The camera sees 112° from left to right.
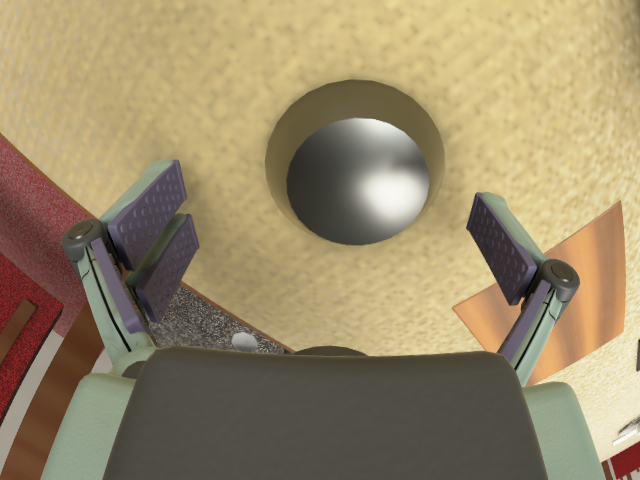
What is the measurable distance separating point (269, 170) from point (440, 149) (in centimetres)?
7.7

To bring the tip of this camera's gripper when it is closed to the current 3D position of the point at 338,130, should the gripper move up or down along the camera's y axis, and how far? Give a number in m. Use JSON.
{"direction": "up", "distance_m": 0.027}

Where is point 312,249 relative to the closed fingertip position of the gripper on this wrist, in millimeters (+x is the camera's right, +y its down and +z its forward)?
(-8, 19, 46)

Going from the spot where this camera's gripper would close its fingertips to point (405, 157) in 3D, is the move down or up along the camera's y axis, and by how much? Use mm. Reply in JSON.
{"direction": "up", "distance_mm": 18}

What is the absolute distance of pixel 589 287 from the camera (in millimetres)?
191

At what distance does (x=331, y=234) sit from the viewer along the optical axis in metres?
0.147

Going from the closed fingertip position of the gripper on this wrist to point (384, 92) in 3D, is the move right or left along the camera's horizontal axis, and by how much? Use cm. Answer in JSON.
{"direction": "right", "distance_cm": 2.2}

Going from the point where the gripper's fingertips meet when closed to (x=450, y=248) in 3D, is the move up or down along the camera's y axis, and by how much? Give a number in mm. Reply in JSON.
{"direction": "down", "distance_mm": 19}

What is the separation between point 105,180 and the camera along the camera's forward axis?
0.506 ft

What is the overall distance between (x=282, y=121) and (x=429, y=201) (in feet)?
0.244

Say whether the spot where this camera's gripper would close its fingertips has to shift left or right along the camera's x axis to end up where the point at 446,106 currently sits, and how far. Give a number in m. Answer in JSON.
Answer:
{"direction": "right", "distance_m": 0.051}

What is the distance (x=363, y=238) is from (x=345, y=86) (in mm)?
67

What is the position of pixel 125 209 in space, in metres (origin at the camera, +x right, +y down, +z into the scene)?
(-0.061, -0.009, 0.089)

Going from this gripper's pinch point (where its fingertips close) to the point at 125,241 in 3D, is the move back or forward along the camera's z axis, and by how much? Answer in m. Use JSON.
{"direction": "back", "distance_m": 0.045}

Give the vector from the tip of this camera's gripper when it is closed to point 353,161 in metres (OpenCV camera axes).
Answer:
(0.009, -0.016, -0.009)

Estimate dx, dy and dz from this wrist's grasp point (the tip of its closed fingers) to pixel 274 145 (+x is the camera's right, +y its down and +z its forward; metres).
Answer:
(-0.024, -0.026, 0.003)

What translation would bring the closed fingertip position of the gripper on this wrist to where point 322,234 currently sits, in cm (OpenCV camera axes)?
(-0.3, 1.2, 1.6)

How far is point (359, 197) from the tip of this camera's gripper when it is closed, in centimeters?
1.2

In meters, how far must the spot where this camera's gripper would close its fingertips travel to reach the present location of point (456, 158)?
0.066

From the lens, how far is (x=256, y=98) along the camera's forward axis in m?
0.130
